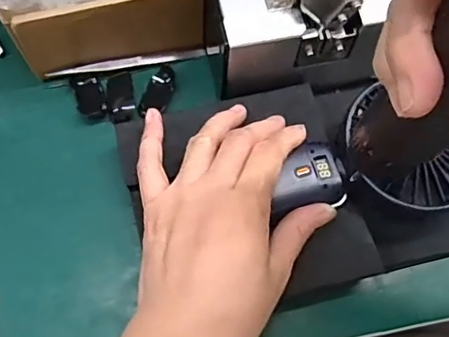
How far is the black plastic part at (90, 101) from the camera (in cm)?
38.6
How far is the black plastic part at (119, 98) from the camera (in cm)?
38.9
